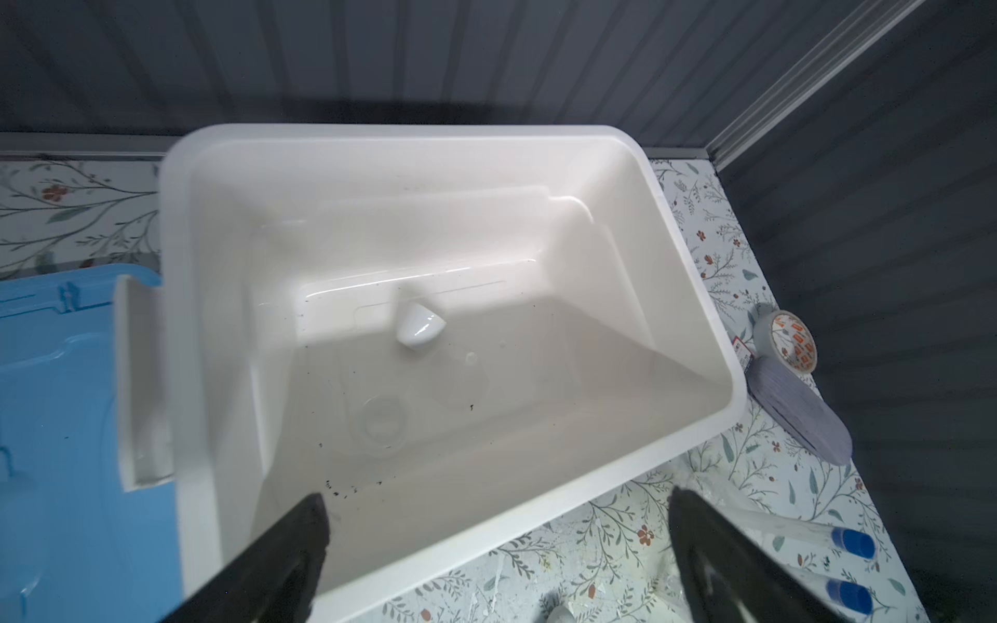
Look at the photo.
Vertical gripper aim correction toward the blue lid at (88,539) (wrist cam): down
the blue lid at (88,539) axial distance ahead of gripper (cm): 9
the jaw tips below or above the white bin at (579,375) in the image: below
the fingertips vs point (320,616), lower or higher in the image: higher
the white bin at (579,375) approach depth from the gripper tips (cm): 27
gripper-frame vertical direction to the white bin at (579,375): down
